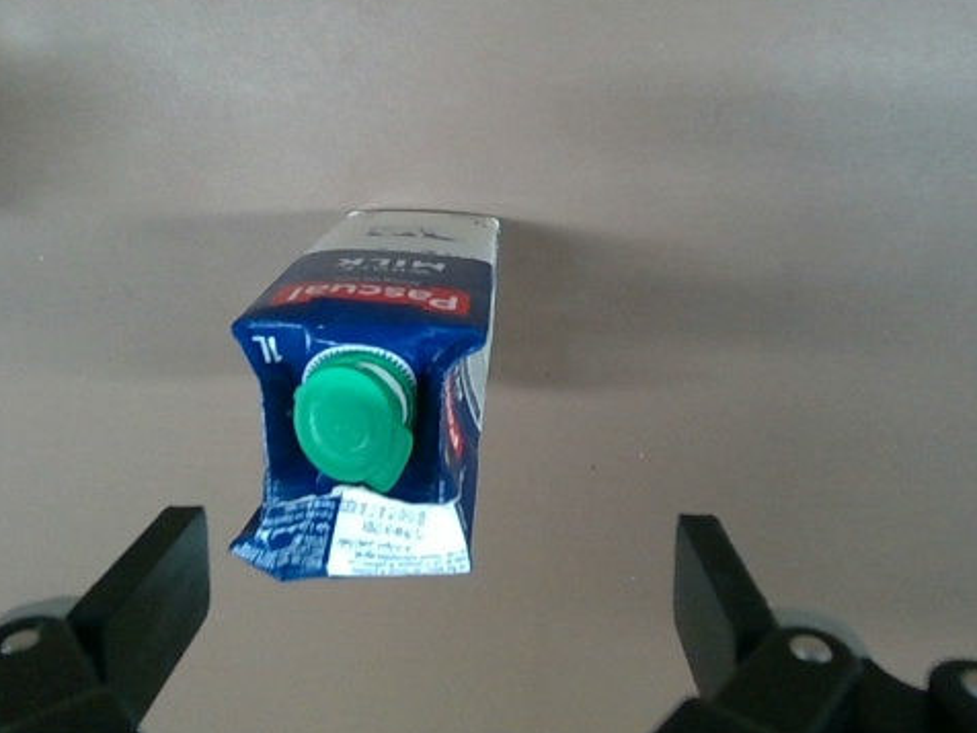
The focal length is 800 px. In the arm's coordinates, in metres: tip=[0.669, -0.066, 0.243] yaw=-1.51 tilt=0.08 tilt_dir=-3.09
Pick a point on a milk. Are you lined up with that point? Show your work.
Milk: pixel (370, 403)
Spot straight below the gripper: (454, 462)
Offset right in the image: about -0.020 m
Offset up in the image: about 0.018 m
Image right, in the arm's axes = (cos(yaw), sin(yaw)) = (cos(-1.51), sin(-1.51)) = (0.061, -0.998)
Image up, in the arm's axes = (-sin(yaw), cos(yaw)) = (0.998, 0.061)
Move = offset right * image right + offset up * image up = -0.020 * (0.061, -0.998) + 0.018 * (0.998, 0.061) = (0.017, 0.021) m
New position = tip + move = (0.669, -0.066) + (0.017, 0.021) = (0.686, -0.045) m
Distance to move = sqrt(0.017^2 + 0.021^2) = 0.027 m
Lined up (within 0.02 m)? 0.027 >= 0.02, so no
